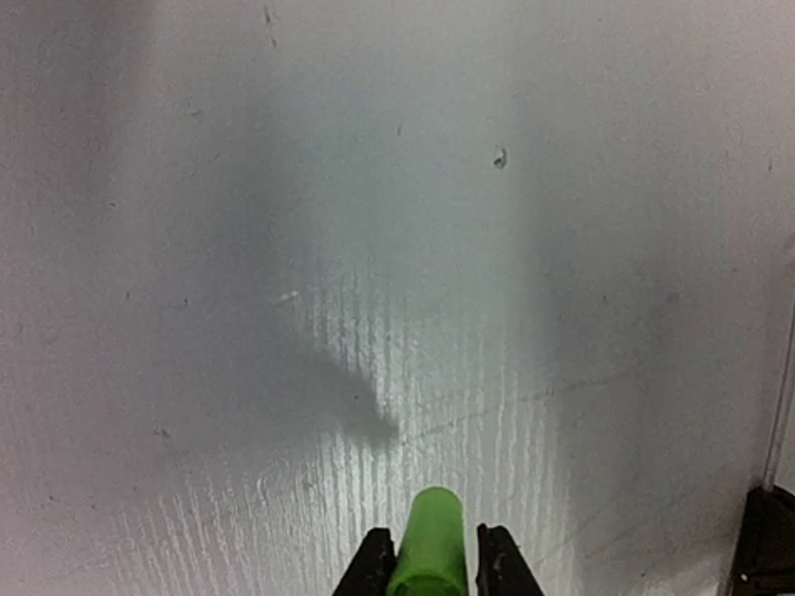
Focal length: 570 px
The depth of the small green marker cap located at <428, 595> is 0.072 m.
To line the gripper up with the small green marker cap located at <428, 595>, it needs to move 0.003 m left.
